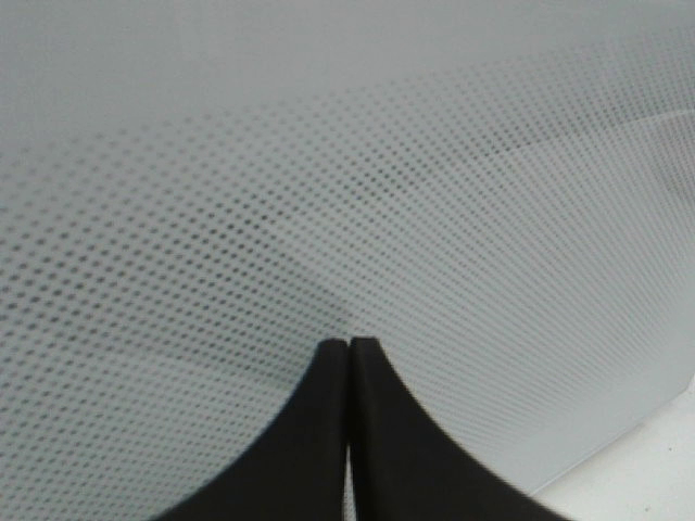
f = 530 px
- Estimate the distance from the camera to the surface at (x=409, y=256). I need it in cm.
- 15.4 cm.
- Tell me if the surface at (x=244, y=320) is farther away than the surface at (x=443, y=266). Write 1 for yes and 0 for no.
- 0
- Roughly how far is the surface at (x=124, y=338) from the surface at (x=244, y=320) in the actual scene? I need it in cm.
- 2.8 cm.
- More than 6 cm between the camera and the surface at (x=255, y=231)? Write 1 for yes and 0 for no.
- 1
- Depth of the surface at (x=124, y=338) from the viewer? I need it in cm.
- 12.2 cm.
